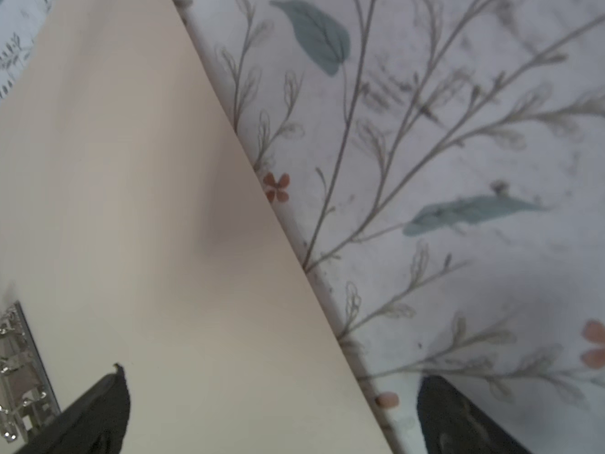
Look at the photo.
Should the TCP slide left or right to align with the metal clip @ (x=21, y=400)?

left

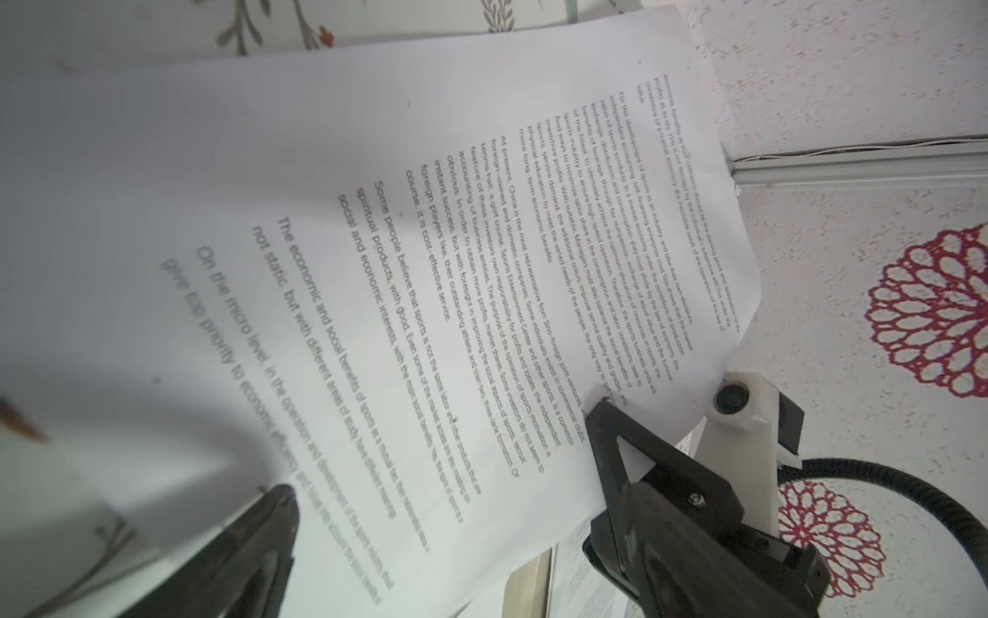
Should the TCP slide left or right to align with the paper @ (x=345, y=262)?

left

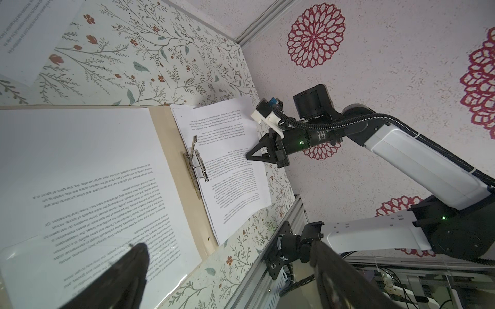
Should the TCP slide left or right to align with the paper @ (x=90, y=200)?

left

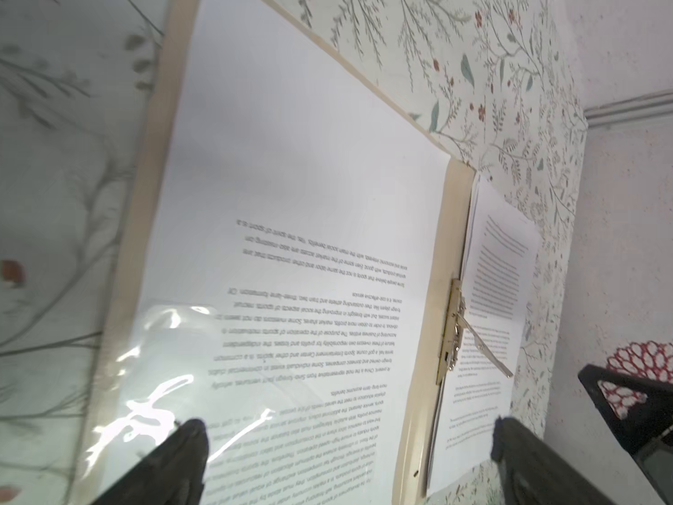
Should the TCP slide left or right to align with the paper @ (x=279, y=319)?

left

